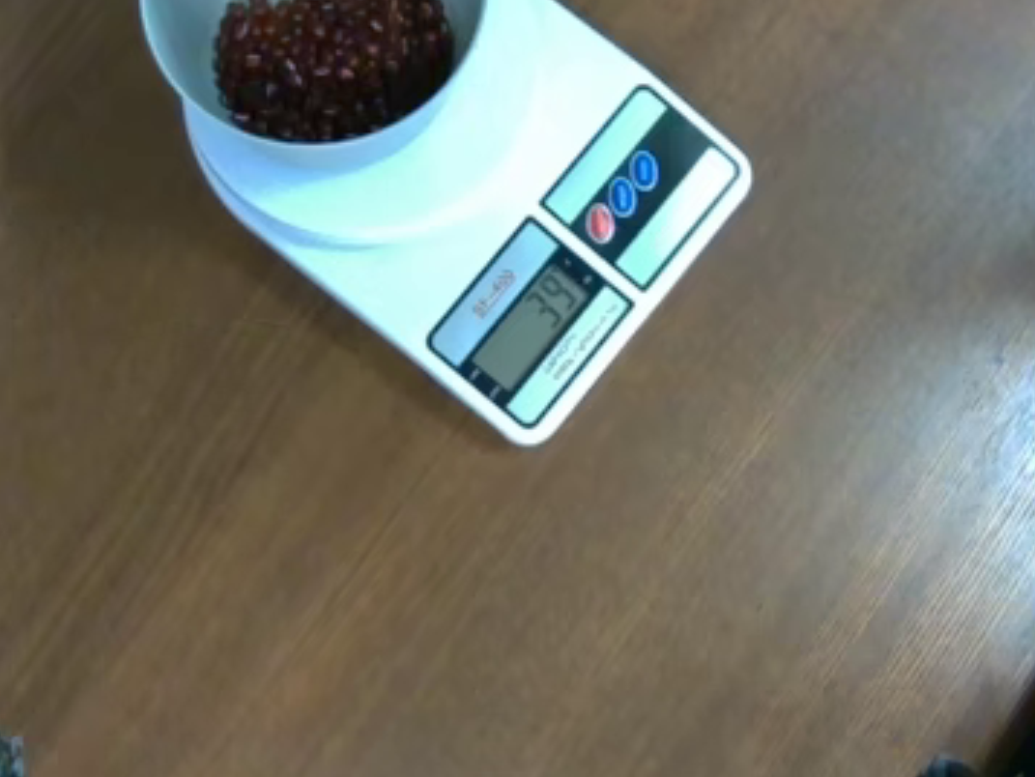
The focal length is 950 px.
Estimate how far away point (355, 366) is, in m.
0.394
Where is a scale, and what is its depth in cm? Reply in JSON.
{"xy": [505, 242], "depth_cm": 37.7}
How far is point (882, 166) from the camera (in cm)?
40.4
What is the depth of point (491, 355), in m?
0.374
